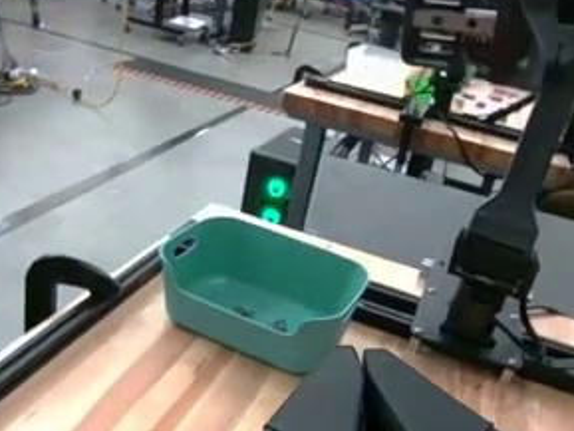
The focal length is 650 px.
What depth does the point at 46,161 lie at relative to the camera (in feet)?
10.631

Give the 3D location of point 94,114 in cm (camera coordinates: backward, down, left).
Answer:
(-399.4, -60.6, 116.2)

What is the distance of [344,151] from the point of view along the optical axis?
1.796m

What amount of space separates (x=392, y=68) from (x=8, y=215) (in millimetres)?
1648

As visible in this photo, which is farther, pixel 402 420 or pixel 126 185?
pixel 126 185

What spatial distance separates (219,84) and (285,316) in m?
4.486

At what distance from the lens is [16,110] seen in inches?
150.83

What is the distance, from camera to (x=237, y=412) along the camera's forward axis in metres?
0.576

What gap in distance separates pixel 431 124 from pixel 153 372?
1317mm

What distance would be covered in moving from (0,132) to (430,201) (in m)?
2.631

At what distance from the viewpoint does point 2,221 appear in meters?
2.621

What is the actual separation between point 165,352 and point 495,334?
14.71 inches

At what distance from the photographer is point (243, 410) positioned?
1.903 ft

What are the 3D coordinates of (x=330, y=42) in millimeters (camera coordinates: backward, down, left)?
(-5788, -1508, -392)

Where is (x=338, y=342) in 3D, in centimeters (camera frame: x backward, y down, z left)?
(-70.5, 14.2, -5.8)

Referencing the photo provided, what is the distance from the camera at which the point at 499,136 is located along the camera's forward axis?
1.740m

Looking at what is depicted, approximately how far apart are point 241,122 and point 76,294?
3722 mm

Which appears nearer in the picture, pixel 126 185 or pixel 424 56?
pixel 424 56

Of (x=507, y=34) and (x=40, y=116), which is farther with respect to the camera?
(x=40, y=116)

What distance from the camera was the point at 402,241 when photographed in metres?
1.739

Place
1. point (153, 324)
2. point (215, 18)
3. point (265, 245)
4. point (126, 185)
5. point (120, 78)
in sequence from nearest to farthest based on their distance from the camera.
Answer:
point (153, 324), point (265, 245), point (126, 185), point (120, 78), point (215, 18)

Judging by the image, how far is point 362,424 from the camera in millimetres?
79

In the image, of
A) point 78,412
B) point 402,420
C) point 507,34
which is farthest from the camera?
point 78,412
